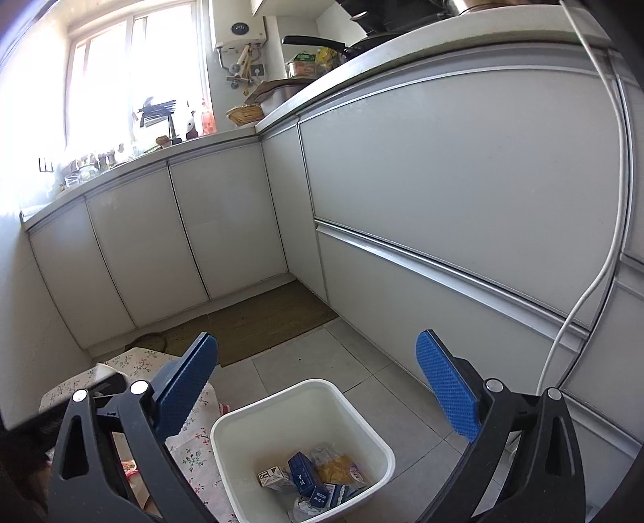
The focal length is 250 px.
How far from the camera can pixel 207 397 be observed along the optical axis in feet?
1.308

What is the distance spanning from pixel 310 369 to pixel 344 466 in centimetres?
35.6

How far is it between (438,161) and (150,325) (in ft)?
4.025

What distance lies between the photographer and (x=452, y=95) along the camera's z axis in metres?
0.234

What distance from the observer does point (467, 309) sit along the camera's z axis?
1.129 feet

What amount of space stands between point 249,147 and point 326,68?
0.675m

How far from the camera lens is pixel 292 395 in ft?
1.226

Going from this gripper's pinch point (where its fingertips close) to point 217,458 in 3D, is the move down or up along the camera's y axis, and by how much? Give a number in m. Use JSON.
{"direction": "down", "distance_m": 0.242}

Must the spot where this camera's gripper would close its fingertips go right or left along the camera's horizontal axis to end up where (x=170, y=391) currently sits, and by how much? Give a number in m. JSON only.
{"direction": "left", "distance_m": 0.049}

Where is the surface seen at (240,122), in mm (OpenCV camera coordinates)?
(-343, -648, 944)

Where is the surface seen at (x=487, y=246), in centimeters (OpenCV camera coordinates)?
(23.4, -2.7, 28.2)

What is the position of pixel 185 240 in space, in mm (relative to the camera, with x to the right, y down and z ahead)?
(-540, -106, 917)

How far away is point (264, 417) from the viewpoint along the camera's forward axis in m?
0.358

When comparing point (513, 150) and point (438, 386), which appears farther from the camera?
point (513, 150)

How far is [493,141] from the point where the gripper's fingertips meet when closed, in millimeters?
299

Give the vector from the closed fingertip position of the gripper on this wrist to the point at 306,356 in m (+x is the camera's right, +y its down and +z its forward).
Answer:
(-0.034, 0.261, 0.656)

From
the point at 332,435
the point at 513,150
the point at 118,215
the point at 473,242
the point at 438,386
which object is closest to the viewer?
the point at 438,386

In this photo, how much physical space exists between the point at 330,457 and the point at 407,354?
303 mm

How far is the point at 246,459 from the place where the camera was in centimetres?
35.5

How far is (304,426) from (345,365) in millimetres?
341

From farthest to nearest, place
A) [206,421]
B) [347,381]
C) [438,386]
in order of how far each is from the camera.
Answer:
1. [347,381]
2. [206,421]
3. [438,386]

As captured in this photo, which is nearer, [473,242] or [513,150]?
[513,150]

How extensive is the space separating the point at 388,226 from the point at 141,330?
3.747 ft

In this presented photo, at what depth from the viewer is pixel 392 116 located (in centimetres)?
34.5

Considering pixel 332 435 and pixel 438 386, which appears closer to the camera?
pixel 438 386

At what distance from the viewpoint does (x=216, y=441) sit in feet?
0.953

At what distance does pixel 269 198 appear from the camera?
1.035 m
